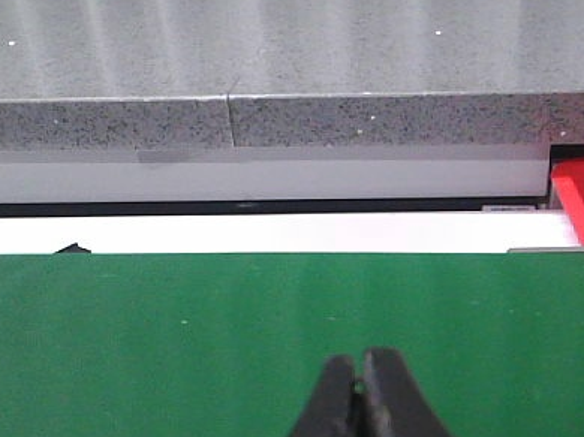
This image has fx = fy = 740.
The side of the gripper that the green belt seen at (255, 368) is on is the left.
Along the tool axis, the green belt seen at (255, 368) sits beyond the tool tip by 0.151 m.
